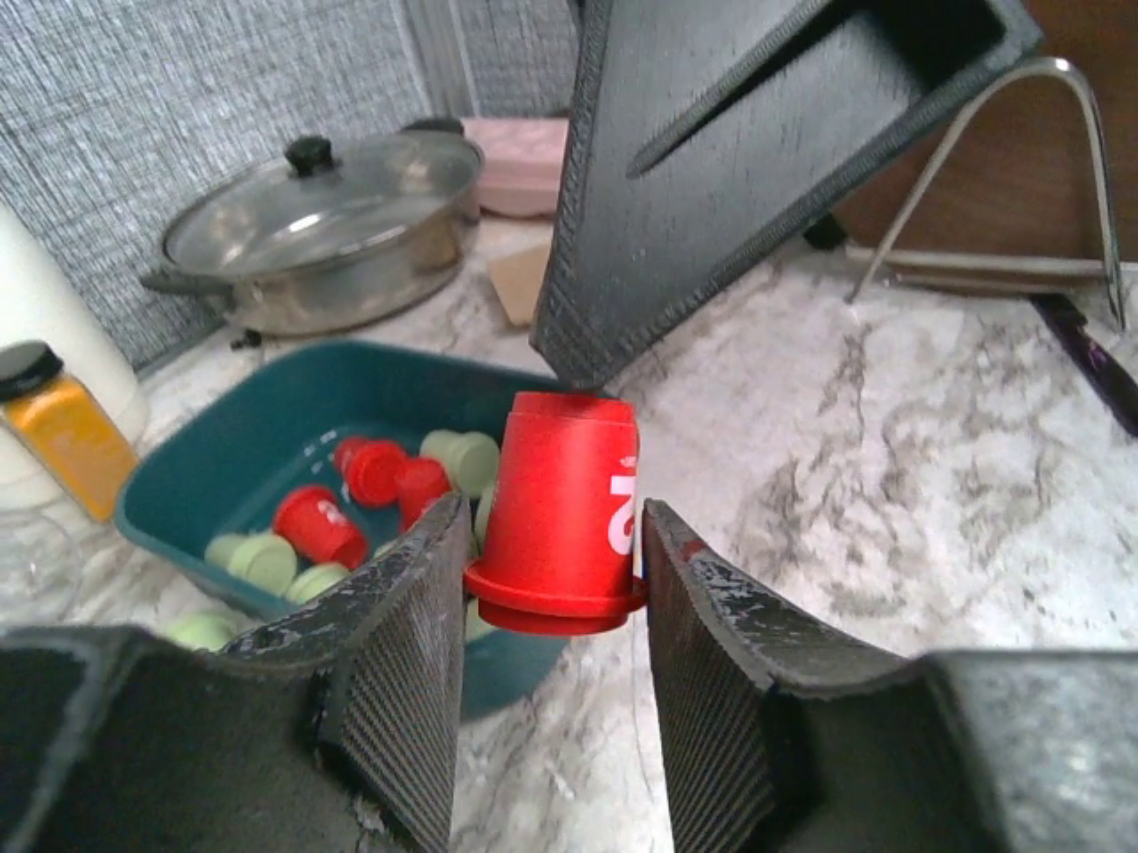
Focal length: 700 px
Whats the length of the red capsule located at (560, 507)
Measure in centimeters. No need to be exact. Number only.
5
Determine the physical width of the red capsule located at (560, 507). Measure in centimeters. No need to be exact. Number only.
3
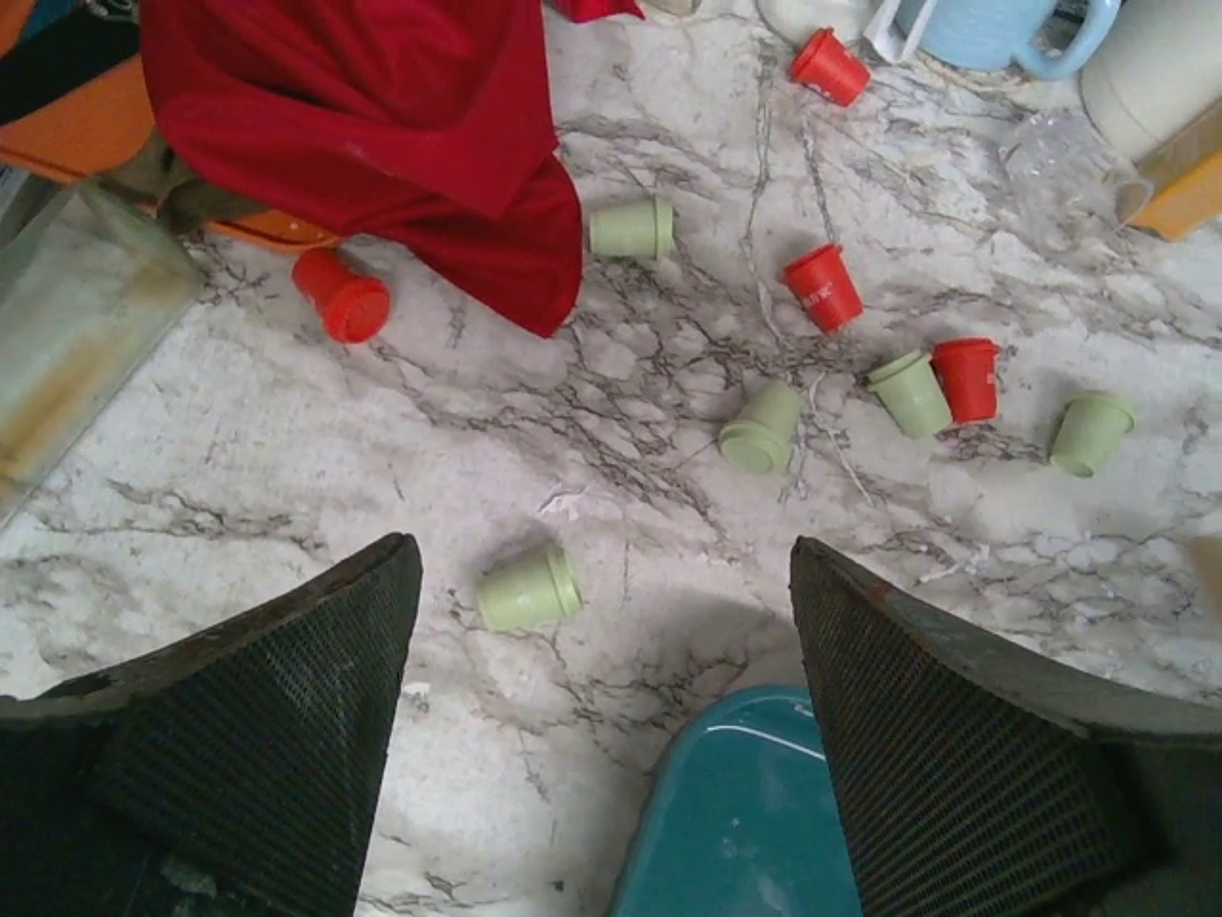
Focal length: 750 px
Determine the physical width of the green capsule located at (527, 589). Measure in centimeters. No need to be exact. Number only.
4
